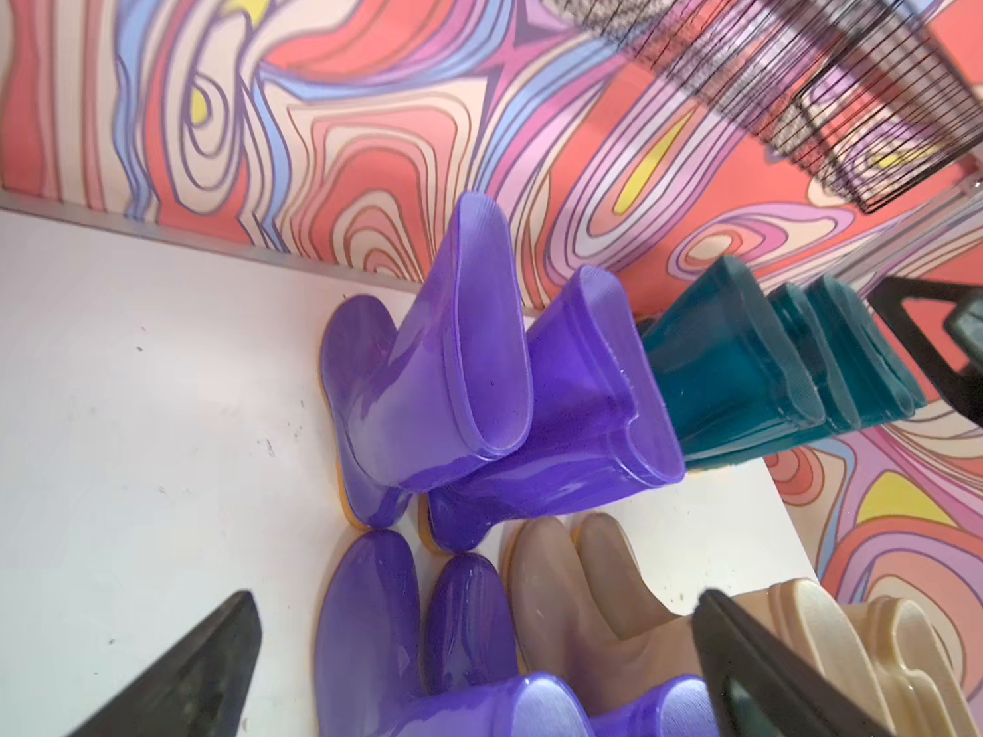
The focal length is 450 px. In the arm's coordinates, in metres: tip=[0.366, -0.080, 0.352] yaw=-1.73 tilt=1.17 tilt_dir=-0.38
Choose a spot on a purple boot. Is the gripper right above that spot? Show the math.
Purple boot: pixel (426, 384)
Spot straight below the gripper: (267, 695)
Error right in the image: about 0.020 m
Error up in the image: about 0.122 m
Image right, in the arm's axes = (cos(yaw), sin(yaw)) = (cos(-1.73), sin(-1.73)) = (-0.159, -0.987)
Image up, in the arm's axes = (-sin(yaw), cos(yaw)) = (0.987, -0.159)
Move = error right * image right + error up * image up = 0.020 * (-0.159, -0.987) + 0.122 * (0.987, -0.159) = (0.117, -0.039) m
Target = tip + move = (0.366, -0.080) + (0.117, -0.039) = (0.483, -0.119) m
Length of the move = sqrt(0.117^2 + (-0.039)^2) = 0.123 m
Lined up (within 0.02 m)? 0.123 >= 0.02, so no
